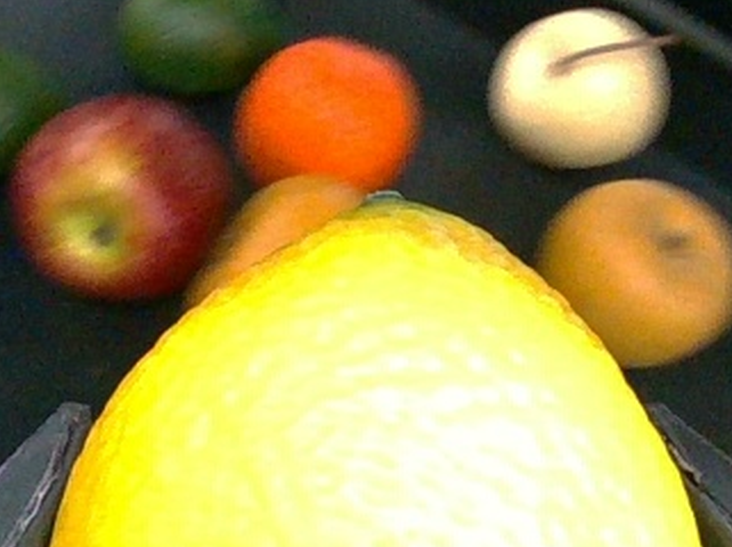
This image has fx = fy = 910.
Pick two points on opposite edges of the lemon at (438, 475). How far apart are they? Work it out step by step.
Physical size: about 5.2 cm
Edges: (71, 475), (680, 475)
Apparent size = 680 - 71 = 609 px
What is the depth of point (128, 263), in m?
0.347
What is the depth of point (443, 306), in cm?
7.5
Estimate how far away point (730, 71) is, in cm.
54.5
